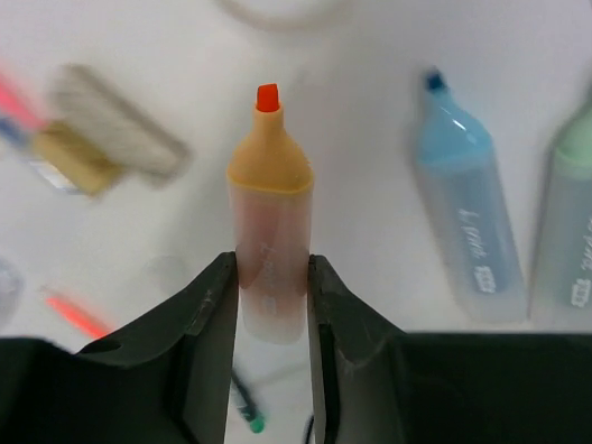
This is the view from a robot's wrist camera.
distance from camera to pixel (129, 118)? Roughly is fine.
6 inches
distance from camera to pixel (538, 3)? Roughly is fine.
5 inches
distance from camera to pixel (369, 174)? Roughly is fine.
6 inches
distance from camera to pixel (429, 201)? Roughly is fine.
6 inches
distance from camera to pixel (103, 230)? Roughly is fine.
8 inches
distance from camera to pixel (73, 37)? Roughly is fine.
6 inches
